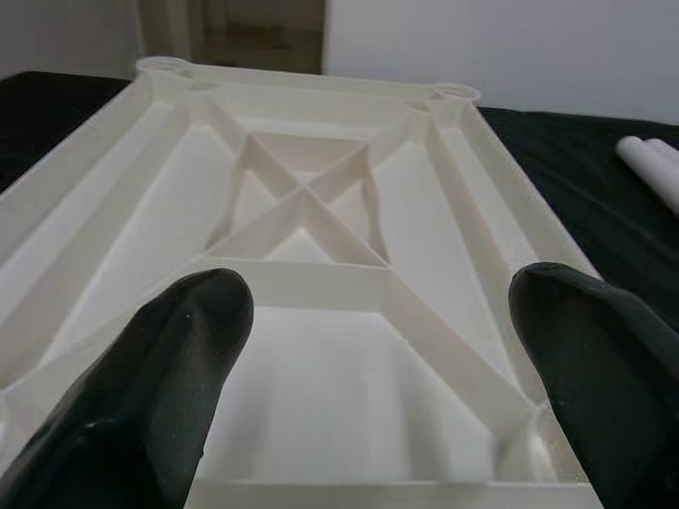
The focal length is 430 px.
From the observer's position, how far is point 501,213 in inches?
11.36

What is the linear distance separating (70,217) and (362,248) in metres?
0.172

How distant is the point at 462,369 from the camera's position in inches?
7.84

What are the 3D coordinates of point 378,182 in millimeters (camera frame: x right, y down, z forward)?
(25, -54, 328)

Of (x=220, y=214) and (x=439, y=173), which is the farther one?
(x=439, y=173)

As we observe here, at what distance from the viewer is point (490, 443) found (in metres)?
0.173

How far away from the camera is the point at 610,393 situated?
0.222 feet

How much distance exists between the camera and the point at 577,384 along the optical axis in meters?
0.077

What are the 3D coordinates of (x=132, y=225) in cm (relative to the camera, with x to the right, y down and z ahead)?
(-12.9, -1.7, 25.8)

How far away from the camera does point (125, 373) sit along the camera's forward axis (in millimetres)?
59

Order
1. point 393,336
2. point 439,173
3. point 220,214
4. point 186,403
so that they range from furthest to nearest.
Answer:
point 439,173, point 220,214, point 393,336, point 186,403

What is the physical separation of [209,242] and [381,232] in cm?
10.8

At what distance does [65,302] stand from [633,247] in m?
0.363

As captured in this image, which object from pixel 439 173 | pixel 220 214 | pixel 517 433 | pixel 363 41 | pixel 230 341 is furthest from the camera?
pixel 363 41

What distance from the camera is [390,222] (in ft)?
0.962

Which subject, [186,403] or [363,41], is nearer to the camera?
[186,403]

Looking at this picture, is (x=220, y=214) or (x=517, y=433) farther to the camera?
(x=220, y=214)

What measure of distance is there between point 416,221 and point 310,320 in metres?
0.114

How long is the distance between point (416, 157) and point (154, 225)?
0.218 metres

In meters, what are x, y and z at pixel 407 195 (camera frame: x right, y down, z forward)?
(0.047, -0.043, 0.321)

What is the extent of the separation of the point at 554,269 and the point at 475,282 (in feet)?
0.538

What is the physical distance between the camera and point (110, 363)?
0.202 feet

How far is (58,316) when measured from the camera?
0.196 meters
